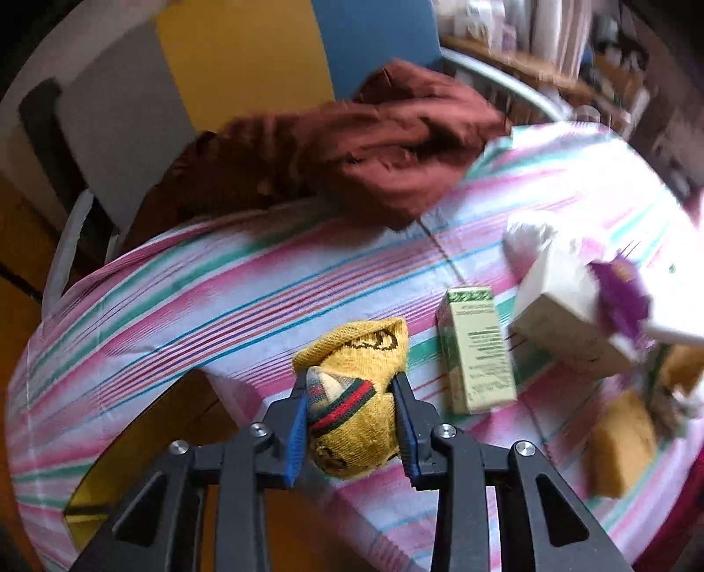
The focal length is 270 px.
Report the depth difference of the spot at 505,242 with respect to the spot at 522,452. Round it.

14 cm

How far is it from the spot at 505,242 over to the yellow sock near 356,396? Round it.

19 cm

Estimate, in the real 3D scene, the distance from the spot at 522,452 to the spot at 125,258. Round it.

38 cm

Is the camera more than 20 cm away from the yellow sock near 356,396?

no

quick q: the spot at 125,258 under 47 cm from the cam?

yes

From the camera, how far is the spot at 482,424? Round it.

14 cm

the depth at the spot at 312,147? Round it.

19 cm

